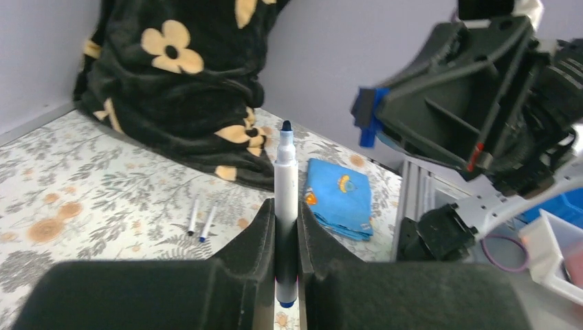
### my fingertips and the white pen at (286, 163): how far apart in cm?
approximately 4.7 cm

